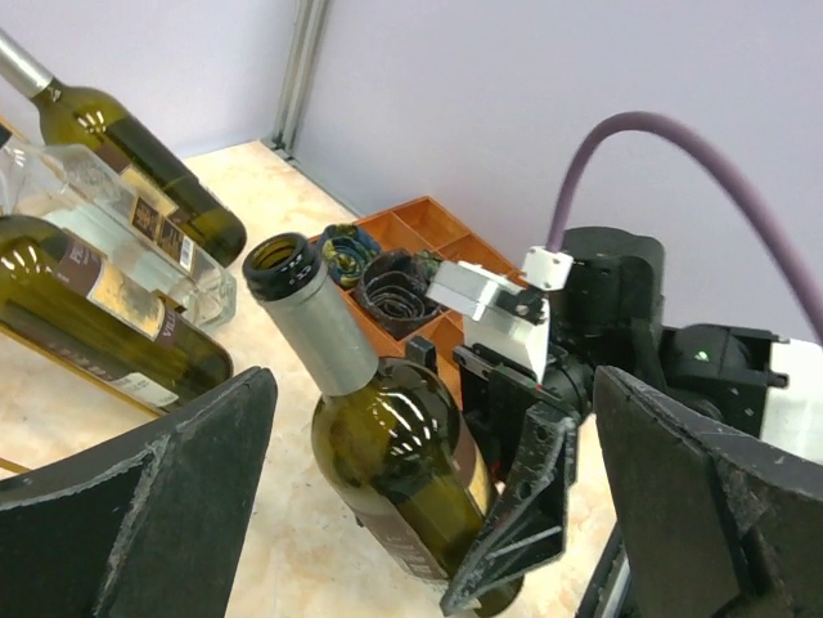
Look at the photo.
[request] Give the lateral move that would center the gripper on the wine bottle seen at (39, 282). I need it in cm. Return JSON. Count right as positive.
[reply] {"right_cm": -26.0}
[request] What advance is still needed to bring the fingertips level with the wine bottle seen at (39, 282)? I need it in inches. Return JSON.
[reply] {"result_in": 6.5}
